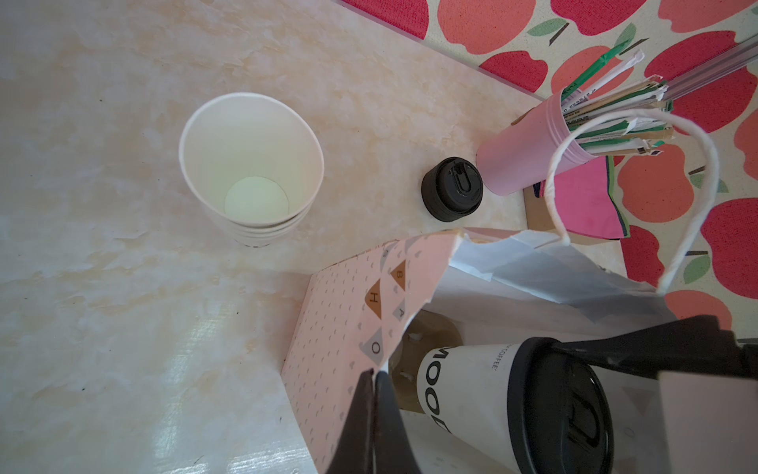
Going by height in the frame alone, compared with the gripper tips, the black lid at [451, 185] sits higher.
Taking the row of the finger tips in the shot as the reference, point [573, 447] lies below it.
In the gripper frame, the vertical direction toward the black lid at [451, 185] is down.
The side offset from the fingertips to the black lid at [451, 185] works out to 11 cm right.
